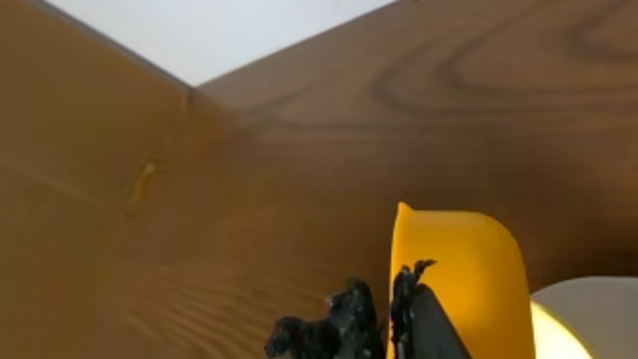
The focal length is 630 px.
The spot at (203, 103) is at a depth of 92.4 cm.
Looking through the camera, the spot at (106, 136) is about 93.5 cm away.
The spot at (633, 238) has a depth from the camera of 28.6 cm.
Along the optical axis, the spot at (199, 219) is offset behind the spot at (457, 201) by 33.6 cm.
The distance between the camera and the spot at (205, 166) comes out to 79.4 cm.
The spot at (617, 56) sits 33.8 cm from the camera.
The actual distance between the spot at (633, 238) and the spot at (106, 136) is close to 79.7 cm.
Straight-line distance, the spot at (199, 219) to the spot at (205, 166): 8.9 cm.
